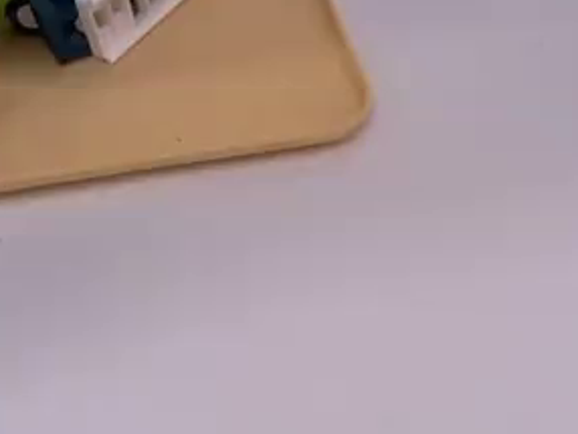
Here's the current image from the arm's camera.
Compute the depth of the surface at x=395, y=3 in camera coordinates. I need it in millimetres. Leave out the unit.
536

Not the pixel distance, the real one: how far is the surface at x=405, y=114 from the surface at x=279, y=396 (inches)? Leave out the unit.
8

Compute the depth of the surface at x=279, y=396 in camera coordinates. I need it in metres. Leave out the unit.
0.35

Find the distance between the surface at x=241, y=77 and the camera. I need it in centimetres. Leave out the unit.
48

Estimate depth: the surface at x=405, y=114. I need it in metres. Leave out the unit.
0.47

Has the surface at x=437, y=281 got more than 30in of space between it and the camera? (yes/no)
No

